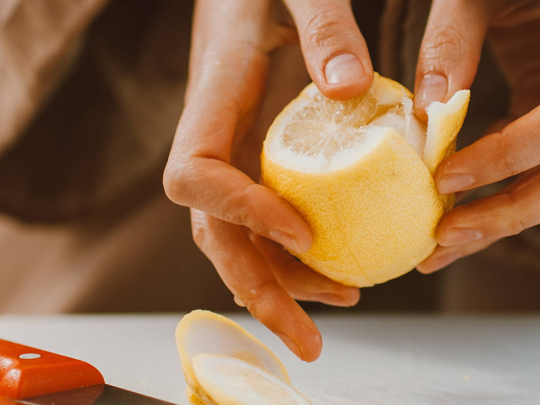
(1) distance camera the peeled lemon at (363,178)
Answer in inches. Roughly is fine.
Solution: 12
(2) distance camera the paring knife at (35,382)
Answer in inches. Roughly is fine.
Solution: 13
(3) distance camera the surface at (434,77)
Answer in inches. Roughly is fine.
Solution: 13
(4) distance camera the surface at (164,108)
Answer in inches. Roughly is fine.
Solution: 19
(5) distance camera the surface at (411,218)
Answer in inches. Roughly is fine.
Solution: 13
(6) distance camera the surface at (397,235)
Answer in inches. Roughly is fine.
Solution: 13
